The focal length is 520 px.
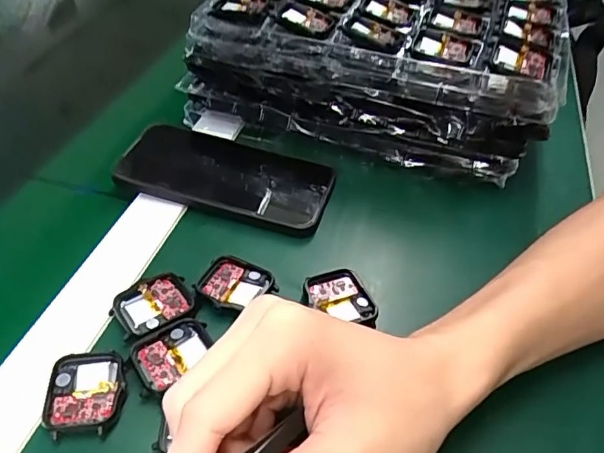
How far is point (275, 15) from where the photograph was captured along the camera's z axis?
1.356 ft

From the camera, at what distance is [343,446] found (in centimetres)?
18.5

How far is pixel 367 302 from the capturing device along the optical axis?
318mm

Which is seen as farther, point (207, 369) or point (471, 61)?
point (471, 61)

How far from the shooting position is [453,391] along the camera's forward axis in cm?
22.3

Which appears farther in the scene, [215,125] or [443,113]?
[215,125]

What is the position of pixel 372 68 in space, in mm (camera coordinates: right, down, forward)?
(52, -117, 389)

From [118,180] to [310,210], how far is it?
0.600ft

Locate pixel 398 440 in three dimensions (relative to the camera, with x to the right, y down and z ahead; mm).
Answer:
(37, 82, 196)

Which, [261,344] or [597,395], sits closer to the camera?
[261,344]

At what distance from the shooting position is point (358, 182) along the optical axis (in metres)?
0.43

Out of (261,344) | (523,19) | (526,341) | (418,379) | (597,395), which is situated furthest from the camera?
(523,19)

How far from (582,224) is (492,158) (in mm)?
92

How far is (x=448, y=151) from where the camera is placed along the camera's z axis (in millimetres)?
396

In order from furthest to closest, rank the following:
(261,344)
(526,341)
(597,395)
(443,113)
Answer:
(443,113), (597,395), (526,341), (261,344)

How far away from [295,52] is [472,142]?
0.15 meters

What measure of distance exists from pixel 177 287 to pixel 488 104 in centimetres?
24.7

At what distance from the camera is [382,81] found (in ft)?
1.27

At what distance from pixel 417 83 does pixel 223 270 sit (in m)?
0.19

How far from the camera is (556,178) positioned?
45.4cm

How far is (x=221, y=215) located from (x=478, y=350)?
8.16 inches

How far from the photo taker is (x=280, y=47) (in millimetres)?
402

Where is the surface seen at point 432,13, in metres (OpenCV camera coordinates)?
(0.101, -0.164, 0.407)
